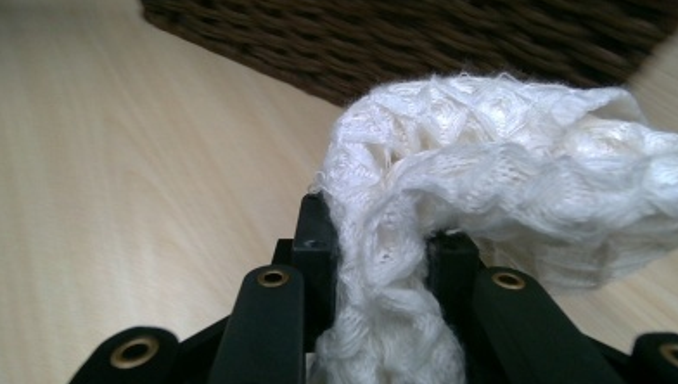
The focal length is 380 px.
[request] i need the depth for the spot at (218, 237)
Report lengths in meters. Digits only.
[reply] 0.160
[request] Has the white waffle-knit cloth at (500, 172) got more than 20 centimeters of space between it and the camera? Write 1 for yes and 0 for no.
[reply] 0
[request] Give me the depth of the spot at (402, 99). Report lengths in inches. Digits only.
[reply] 3.5
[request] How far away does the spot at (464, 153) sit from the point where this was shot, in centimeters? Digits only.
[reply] 7.8
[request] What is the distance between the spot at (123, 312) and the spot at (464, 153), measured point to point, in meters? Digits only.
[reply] 0.138
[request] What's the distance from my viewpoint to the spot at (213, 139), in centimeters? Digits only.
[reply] 18.9
